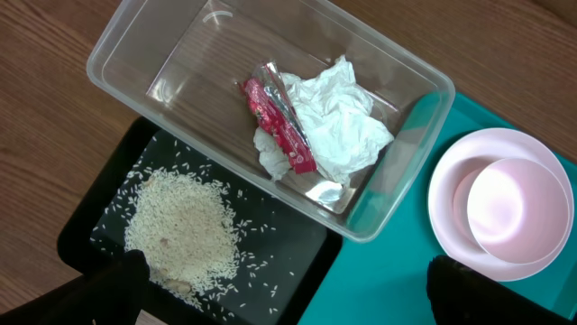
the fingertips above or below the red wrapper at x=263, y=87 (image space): below
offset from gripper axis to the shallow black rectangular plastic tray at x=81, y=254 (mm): 239 left, 167 down
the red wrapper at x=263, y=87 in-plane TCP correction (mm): 29 left, 6 up
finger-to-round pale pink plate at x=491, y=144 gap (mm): 384
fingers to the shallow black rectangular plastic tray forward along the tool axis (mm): 181
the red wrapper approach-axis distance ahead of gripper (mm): 255
